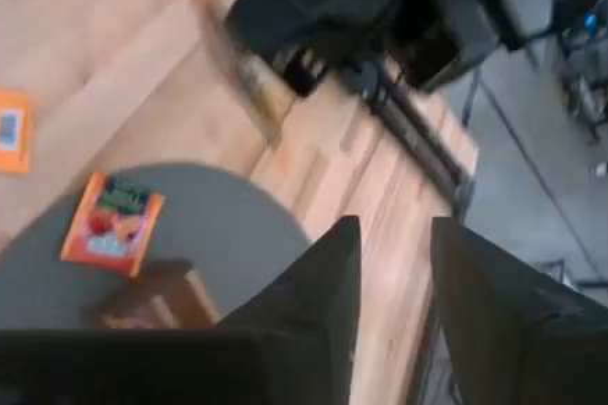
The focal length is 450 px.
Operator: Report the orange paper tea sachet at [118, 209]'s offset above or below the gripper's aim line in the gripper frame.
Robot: down 12.6 cm
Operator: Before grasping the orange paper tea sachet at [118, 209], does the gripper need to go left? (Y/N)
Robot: Y
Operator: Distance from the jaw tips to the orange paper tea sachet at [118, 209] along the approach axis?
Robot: 26.1 cm
